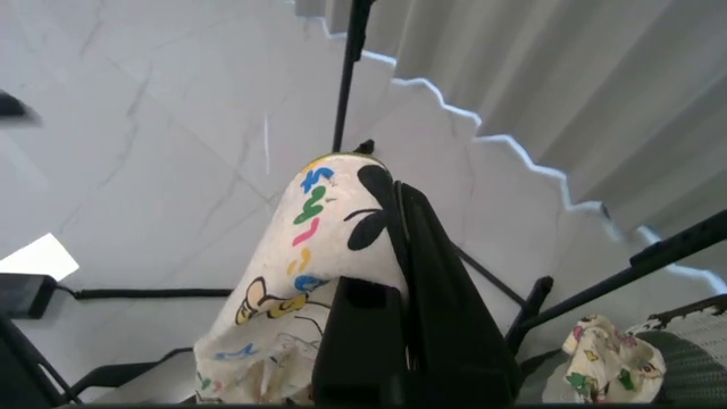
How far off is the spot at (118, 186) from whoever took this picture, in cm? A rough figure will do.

104 centimeters

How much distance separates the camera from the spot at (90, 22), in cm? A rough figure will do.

136 centimeters

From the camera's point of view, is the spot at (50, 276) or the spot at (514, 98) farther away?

the spot at (514, 98)

